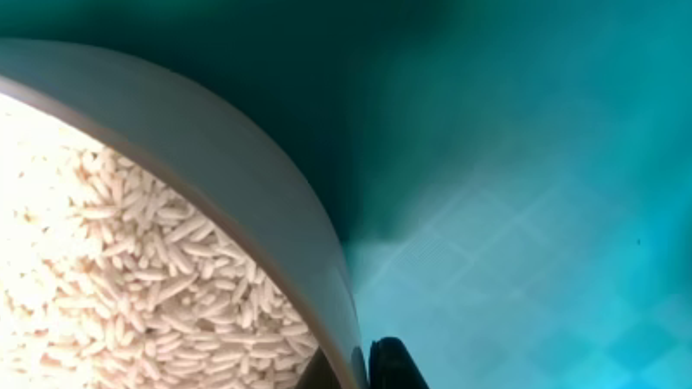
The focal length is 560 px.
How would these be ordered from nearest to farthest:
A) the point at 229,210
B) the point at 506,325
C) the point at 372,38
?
the point at 229,210, the point at 372,38, the point at 506,325

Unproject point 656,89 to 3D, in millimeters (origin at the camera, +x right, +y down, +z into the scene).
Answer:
(54, -18, 94)

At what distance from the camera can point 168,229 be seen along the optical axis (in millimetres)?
103

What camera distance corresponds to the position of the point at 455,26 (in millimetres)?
92

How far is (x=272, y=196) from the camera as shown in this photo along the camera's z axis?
0.083 metres

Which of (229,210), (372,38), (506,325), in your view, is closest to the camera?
(229,210)

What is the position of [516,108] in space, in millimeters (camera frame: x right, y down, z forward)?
(30, -15, 98)

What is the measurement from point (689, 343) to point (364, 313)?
71mm

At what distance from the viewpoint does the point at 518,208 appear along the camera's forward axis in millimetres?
107

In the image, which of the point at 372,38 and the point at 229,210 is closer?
the point at 229,210

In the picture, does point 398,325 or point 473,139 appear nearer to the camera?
point 473,139

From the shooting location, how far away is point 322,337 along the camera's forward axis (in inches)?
2.77

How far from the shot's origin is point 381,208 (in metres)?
0.110

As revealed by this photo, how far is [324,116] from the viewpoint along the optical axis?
10.2 centimetres

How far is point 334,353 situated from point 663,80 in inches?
2.82

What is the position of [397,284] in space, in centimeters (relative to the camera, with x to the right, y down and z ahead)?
(1.1, 1.9, 11.8)

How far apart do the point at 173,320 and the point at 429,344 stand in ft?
0.179

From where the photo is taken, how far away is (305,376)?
80 millimetres

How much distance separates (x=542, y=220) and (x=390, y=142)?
34mm

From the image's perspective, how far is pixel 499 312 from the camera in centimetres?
12.0

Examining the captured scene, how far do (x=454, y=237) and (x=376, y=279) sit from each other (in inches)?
0.74

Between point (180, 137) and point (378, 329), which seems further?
point (378, 329)
